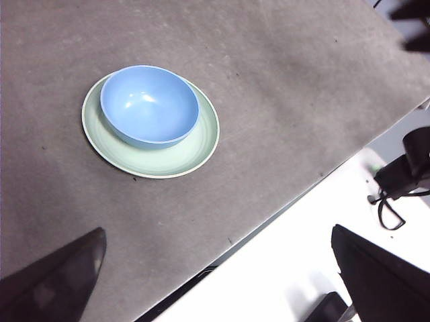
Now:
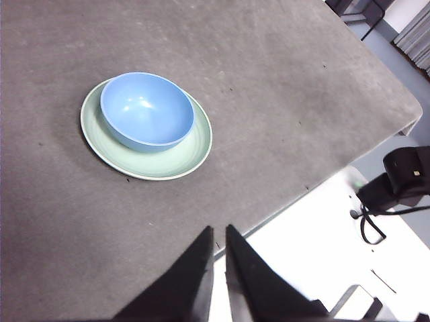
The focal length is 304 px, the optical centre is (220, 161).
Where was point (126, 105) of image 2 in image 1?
[128, 101]
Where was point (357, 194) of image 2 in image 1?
[375, 177]
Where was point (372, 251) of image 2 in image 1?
[391, 237]
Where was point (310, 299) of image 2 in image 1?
[328, 291]
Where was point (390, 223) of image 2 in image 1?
[410, 205]
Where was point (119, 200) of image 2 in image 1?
[126, 201]
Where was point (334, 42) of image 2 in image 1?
[346, 13]
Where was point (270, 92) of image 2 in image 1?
[279, 74]
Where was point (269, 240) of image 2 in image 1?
[281, 232]
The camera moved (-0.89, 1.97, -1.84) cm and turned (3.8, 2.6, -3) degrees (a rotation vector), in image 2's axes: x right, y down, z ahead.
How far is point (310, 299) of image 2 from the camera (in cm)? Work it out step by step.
Match in image 1: (328, 291)
Lens distortion: small
Without the rotation = (328, 291) rotated by (-3.8, -2.6, 3) degrees = (308, 319)
Disparity in y = 319 − 299 = 20 px
Pixels from centre = 319 − 161 = 158 px
Depth = (focal length × move down − pixels from centre × move ahead) ÷ disparity = (304 × 1.97 − 158 × (-1.84)) ÷ 20 = (598.88 − (-290.72)) ÷ 20 = 889.6 ÷ 20 = 44.5 cm
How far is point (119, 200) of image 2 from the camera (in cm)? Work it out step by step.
Match in image 1: (126, 201)
Lens distortion: small
Without the rotation = (126, 201) rotated by (-3.8, -2.6, 3) degrees = (107, 217)
Disparity in y = 217 − 200 = 17 px
Pixels from centre = 217 − 161 = 56 px
Depth = (focal length × move down − pixels from centre × move ahead) ÷ disparity = (304 × 1.97 − 56 × (-1.84)) ÷ 17 = (598.88 − (-103.04)) ÷ 17 = 701.92 ÷ 17 = 41.3 cm
